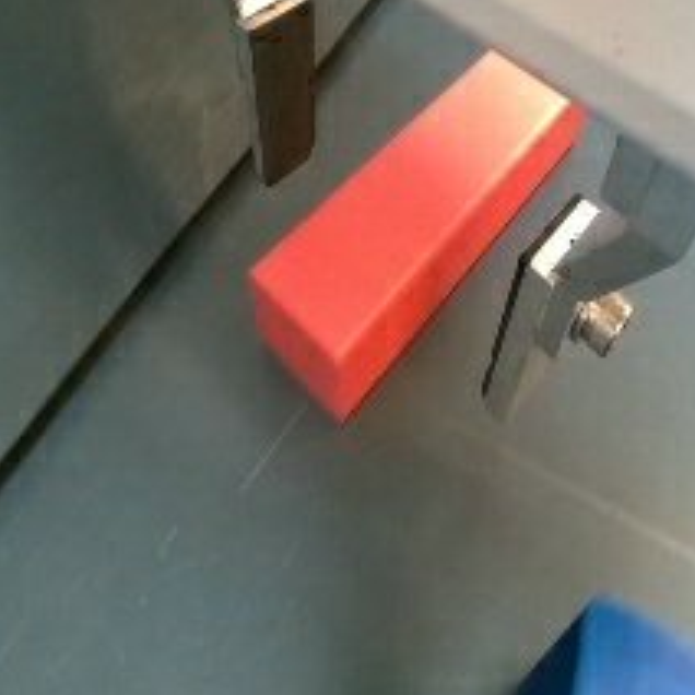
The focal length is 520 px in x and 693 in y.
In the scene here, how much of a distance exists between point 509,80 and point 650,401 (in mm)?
108

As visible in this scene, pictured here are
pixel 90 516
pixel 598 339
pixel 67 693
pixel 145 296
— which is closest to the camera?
pixel 598 339

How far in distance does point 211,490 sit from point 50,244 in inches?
3.15

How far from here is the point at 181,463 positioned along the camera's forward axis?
15.7 cm

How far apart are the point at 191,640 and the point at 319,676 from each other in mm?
34

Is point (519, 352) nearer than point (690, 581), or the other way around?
point (519, 352)

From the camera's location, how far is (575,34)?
65 mm

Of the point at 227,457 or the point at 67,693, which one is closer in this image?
the point at 67,693

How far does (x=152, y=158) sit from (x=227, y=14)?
0.063m

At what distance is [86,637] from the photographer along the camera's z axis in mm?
134

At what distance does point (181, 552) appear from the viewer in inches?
5.67

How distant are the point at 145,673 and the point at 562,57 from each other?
0.136m

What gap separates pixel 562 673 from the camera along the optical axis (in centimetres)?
9.0

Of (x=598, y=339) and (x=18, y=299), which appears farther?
(x=18, y=299)

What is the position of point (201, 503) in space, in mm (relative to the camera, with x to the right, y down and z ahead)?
(-43, 35, 151)

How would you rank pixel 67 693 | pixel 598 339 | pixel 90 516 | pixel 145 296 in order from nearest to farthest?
pixel 598 339 → pixel 67 693 → pixel 90 516 → pixel 145 296

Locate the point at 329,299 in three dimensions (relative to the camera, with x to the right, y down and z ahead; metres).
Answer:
(-0.005, -0.010, 0.153)

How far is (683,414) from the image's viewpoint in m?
0.161

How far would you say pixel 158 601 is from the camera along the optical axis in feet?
0.452

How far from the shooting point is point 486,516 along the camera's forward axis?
0.147 metres

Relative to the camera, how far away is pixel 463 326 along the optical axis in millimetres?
180

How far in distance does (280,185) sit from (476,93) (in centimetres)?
8.4

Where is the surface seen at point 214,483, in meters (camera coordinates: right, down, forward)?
(-0.040, 0.031, 0.154)
